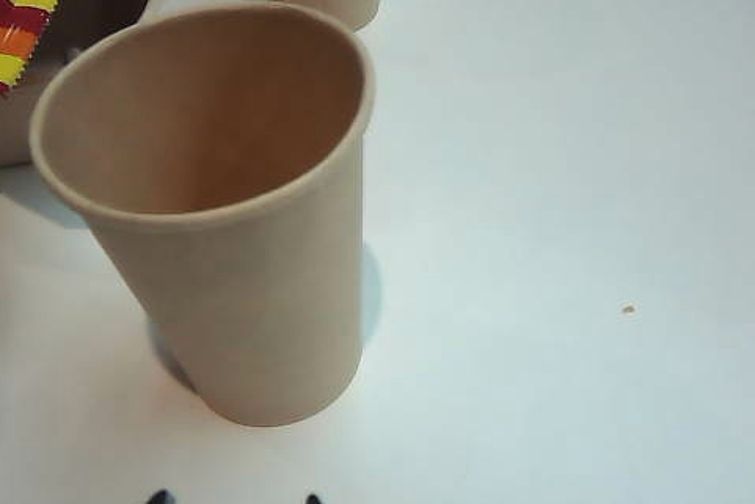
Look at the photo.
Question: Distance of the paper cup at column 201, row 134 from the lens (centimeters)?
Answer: I'd estimate 19.5 centimeters.

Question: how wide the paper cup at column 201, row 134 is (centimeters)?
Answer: Approximately 6.2 centimeters.

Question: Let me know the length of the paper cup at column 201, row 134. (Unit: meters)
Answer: I'd put the paper cup at column 201, row 134 at 0.097 meters.

